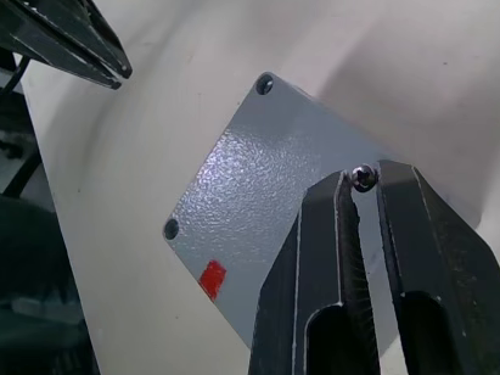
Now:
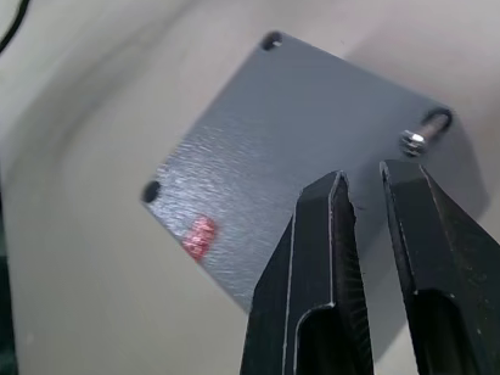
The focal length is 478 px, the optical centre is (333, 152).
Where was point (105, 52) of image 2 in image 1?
hidden
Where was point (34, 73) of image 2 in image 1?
[59, 79]
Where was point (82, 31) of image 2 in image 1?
hidden
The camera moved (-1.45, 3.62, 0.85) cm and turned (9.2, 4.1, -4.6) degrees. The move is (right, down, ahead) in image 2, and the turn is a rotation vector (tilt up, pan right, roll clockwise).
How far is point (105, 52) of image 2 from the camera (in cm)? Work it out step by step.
Same point in image 1: hidden, so can't triangulate
Estimated depth ≈ 28.8 cm
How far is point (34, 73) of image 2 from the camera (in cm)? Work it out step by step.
Same point in image 1: (59, 79)
Lens distortion: too large to triangulate
Estimated depth ≈ 30.0 cm
